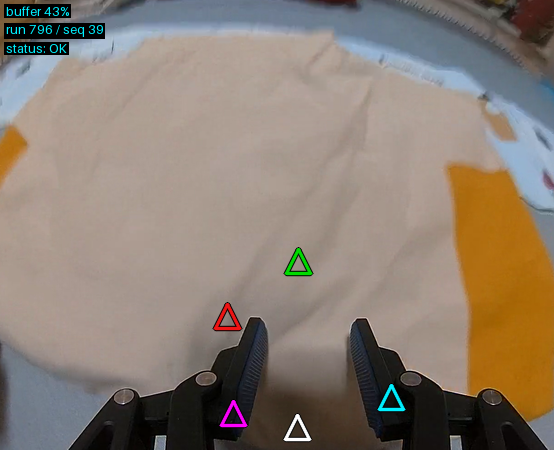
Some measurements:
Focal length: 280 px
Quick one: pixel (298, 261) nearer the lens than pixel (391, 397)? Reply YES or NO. NO.
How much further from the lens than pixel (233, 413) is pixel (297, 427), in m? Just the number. 0.047
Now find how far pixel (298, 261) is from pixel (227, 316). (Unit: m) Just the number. 0.050
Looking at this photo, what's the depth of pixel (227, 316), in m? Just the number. 0.141
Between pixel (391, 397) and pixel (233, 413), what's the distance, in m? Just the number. 0.047
